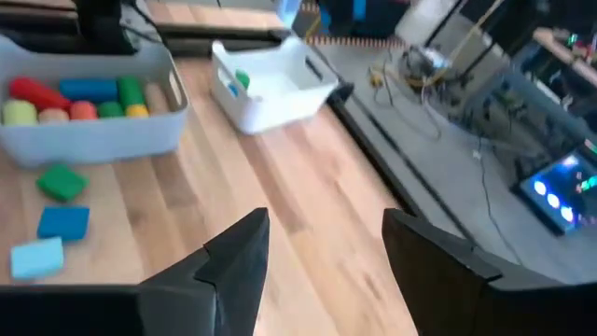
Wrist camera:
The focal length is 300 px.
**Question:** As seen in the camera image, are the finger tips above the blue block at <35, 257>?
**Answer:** yes

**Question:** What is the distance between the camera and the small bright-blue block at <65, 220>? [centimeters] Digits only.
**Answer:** 30.3

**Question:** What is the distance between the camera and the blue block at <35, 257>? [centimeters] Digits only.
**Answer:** 27.7

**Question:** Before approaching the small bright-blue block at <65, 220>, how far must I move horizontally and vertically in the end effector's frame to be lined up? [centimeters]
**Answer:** 25.0 left and 9.9 down

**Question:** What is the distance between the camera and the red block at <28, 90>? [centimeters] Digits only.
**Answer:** 35.4

